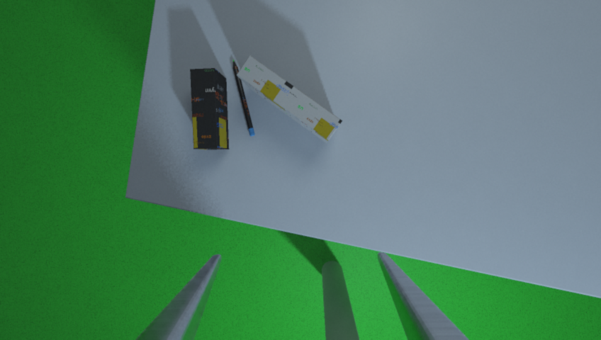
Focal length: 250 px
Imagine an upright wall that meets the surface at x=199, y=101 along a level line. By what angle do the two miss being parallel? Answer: 90°
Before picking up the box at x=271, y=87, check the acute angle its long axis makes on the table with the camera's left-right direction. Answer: 35°
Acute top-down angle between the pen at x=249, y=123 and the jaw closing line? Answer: 77°
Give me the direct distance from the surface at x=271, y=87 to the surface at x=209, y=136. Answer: 9.4 cm
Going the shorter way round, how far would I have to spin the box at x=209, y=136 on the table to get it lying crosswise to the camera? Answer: 89°
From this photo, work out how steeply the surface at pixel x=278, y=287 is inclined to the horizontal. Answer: 0°
